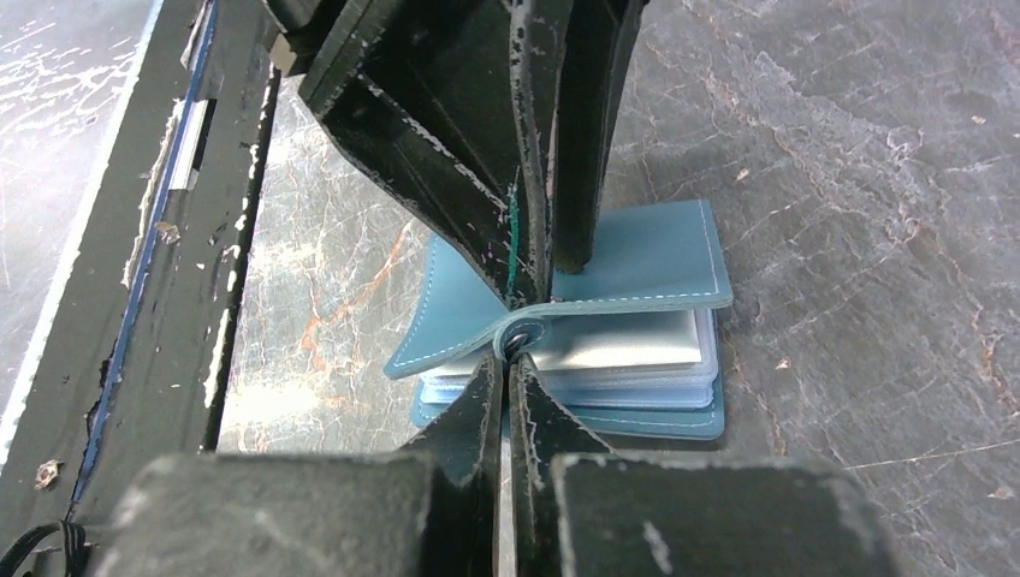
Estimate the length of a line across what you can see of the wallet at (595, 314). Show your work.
Real size ≈ 9.5 cm
Endpoints: (417, 306), (715, 321)
Size in the image = √((715 − 417)² + (321 − 306)²) = 298 px
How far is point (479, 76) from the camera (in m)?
0.119
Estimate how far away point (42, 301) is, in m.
0.287
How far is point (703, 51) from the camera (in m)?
0.221
